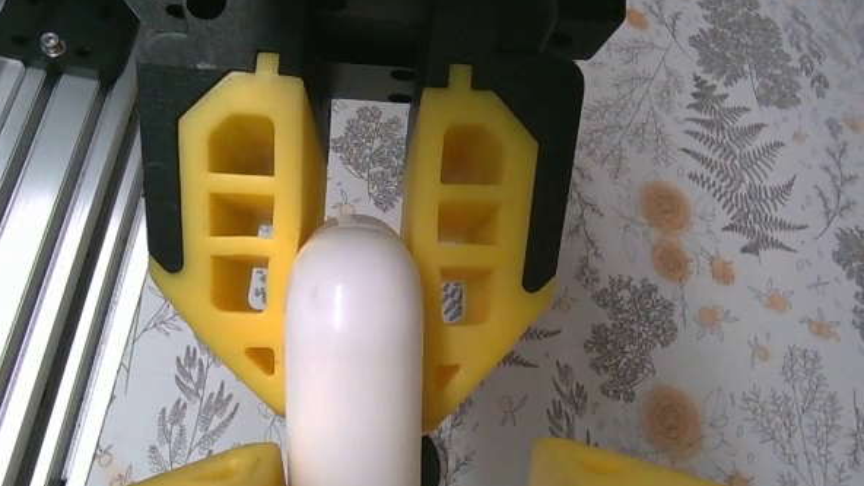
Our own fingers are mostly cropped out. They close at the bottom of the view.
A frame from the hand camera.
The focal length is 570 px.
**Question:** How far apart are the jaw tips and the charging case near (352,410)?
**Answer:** 1.9 centimetres.

